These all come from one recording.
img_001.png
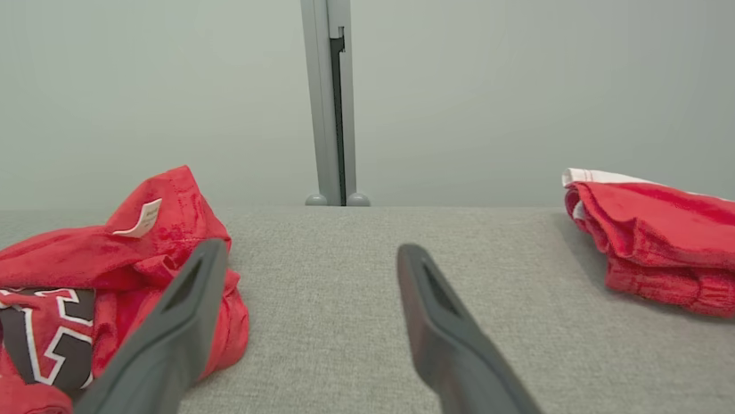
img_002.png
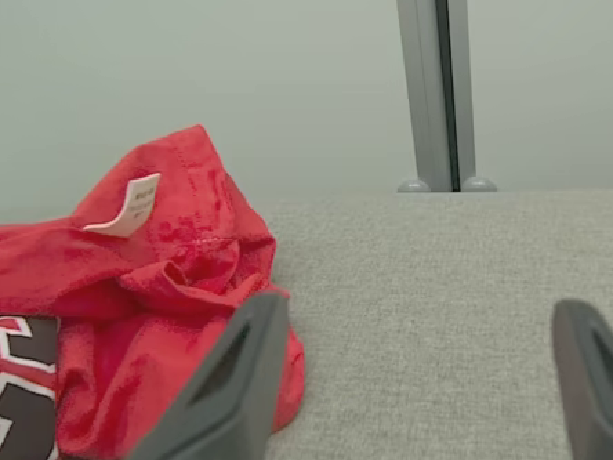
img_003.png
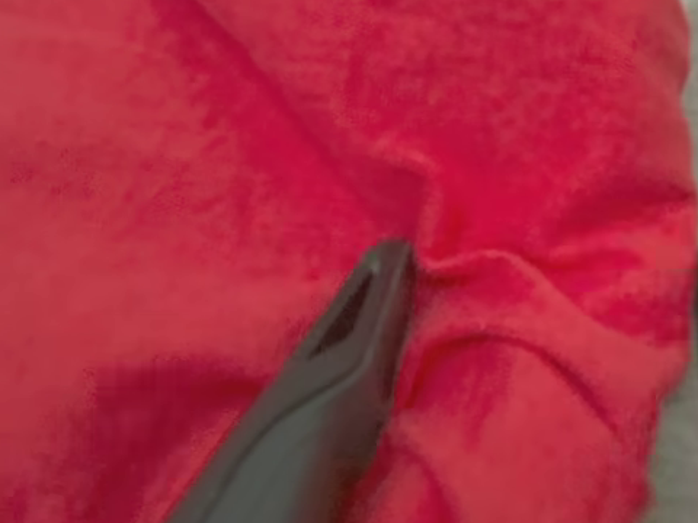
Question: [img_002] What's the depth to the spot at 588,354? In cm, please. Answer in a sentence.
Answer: The z-distance from the camera to the spot at 588,354 is 8.6 centimetres.

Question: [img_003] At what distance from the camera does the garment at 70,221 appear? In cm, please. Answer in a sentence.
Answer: The garment at 70,221 is at a depth of 10.7 centimetres.

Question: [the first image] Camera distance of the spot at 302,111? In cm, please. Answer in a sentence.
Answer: Measured from the camera, the spot at 302,111 is 66.4 centimetres away.

